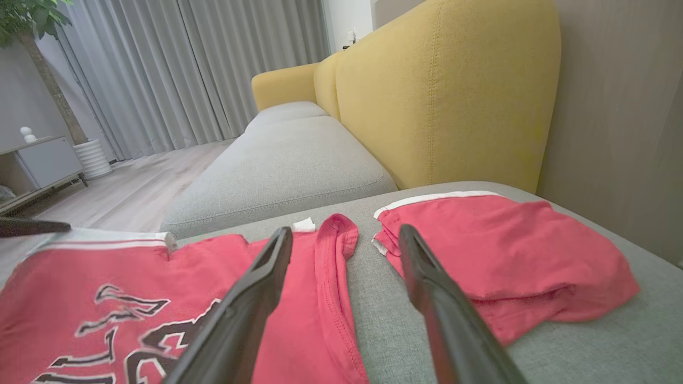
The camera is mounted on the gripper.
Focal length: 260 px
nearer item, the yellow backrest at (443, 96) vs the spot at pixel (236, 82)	the yellow backrest at (443, 96)
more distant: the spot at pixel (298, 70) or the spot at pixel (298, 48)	the spot at pixel (298, 48)
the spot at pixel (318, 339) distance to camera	19.4 cm
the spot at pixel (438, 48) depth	47.0 cm
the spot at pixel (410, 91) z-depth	54.5 cm
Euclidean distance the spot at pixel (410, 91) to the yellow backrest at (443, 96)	7.7 cm
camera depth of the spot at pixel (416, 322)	20.2 cm
